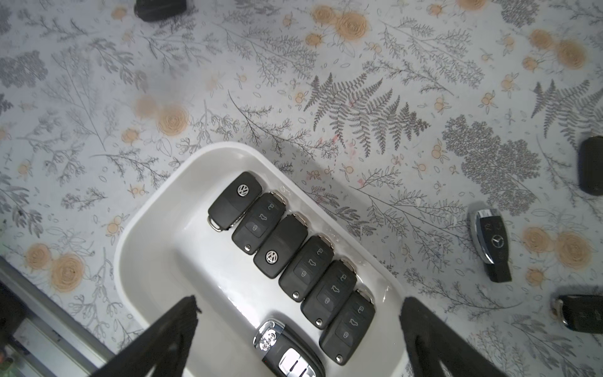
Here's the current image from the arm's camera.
### What's nearer the camera in this picture, pixel column 316, row 62 or the glossy black-and-silver car key @ column 288, row 351? Format: JSON
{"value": "glossy black-and-silver car key @ column 288, row 351"}

### Is the gap between the camera and pixel column 359, row 325 smaller than 300 millimetres? Format: JSON
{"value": true}

### What's the as-the-crow-flies distance from pixel column 359, row 325 to the glossy black-and-silver car key @ column 288, row 351 in millimetres? Format: JSON
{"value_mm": 75}

